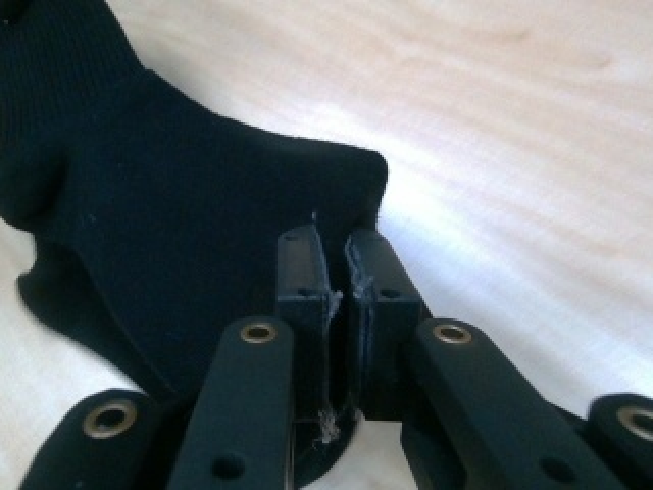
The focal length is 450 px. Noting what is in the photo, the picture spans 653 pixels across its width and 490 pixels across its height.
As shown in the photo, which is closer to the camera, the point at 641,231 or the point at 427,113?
the point at 641,231

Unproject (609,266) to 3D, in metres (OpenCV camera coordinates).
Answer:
(0.111, 0.008, 0.186)

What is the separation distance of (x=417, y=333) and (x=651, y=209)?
17.1 cm

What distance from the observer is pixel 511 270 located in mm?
191

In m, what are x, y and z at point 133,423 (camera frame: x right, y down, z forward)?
(-0.025, 0.023, 0.056)

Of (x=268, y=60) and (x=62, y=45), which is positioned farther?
(x=268, y=60)

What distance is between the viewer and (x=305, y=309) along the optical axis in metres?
0.078

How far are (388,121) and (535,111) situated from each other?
70 millimetres

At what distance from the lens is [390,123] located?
0.236 metres

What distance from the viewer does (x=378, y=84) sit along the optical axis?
0.250m

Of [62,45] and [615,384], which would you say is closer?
[615,384]

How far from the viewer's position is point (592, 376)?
0.554 feet

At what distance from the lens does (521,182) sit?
0.209 metres

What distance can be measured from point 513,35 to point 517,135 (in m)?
0.069

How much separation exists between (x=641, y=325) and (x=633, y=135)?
0.089 metres

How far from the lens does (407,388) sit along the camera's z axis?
0.078 metres

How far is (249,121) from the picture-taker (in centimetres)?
25.3
